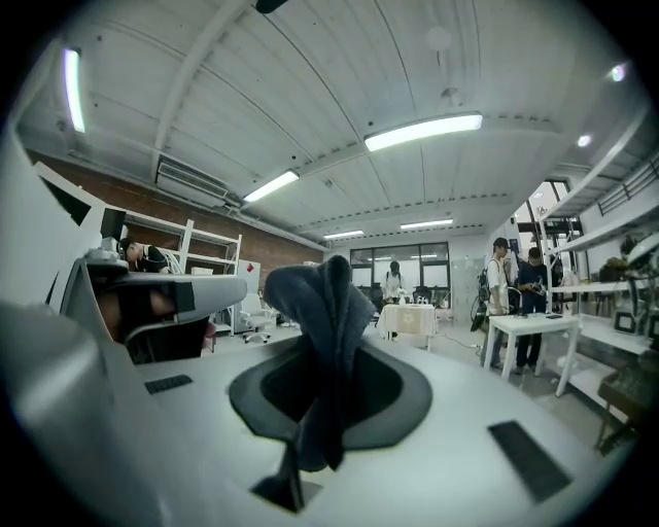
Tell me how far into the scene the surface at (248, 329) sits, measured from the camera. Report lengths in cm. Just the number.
275.1
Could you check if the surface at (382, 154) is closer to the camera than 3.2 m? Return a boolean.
True
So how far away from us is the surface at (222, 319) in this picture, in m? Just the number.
2.778
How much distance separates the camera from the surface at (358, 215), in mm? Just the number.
3856
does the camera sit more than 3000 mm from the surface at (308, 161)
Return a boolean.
False
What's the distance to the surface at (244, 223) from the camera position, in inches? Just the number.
141.1
